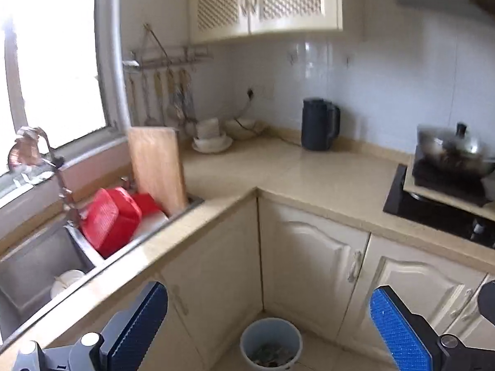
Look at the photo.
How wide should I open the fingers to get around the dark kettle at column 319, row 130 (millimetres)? approx. 178 millimetres
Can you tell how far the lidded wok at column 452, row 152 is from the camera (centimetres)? approx. 60 centimetres
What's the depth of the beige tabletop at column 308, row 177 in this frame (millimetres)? approx. 979 millimetres
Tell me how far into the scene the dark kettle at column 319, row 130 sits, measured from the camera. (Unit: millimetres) approx. 1119 millimetres
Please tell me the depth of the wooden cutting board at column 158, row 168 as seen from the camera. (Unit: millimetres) approx. 829 millimetres
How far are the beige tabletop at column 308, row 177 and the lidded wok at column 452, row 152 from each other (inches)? approx. 21 inches
